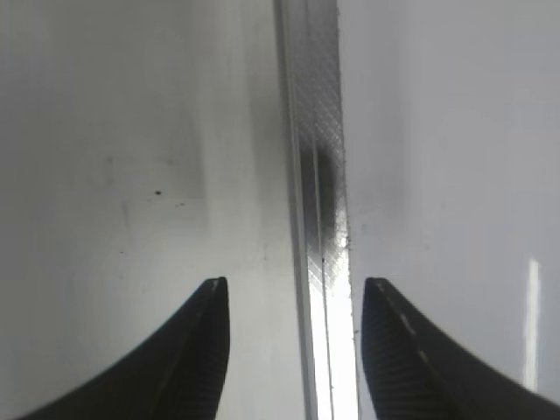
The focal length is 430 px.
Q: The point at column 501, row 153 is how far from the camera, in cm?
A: It's 16.1cm away.
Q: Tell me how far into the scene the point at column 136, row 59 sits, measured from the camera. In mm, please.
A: Somewhere near 144mm.
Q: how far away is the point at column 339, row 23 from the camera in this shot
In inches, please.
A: Looks like 5.8in.
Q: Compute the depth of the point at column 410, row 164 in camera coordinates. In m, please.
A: I'd estimate 0.158m.
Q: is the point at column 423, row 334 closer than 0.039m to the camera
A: no
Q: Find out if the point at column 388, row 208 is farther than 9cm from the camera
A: yes
